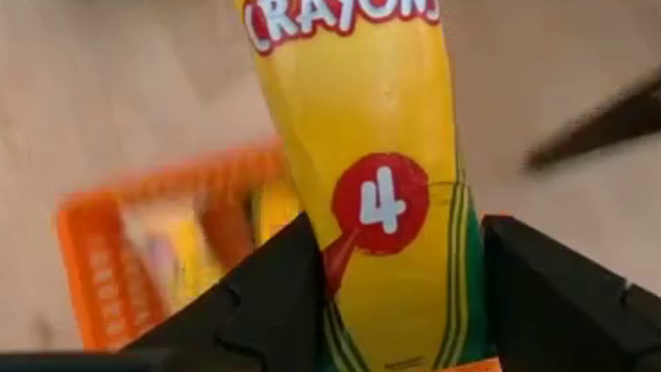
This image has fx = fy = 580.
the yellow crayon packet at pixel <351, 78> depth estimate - 0.083 meters
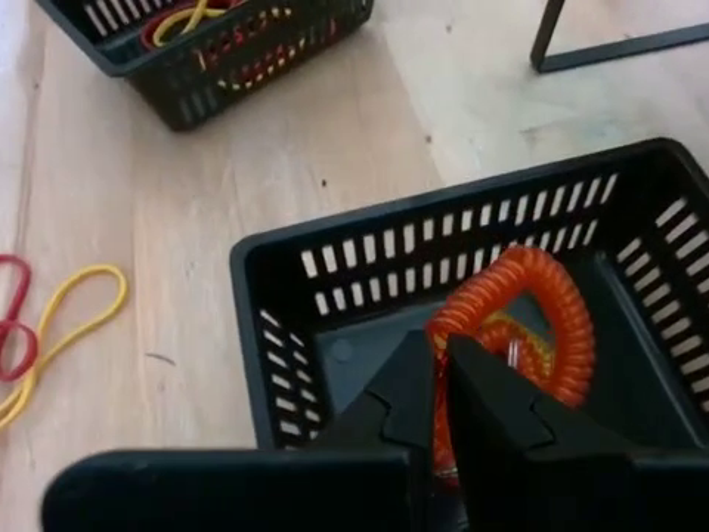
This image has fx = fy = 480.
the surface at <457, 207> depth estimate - 0.154 meters
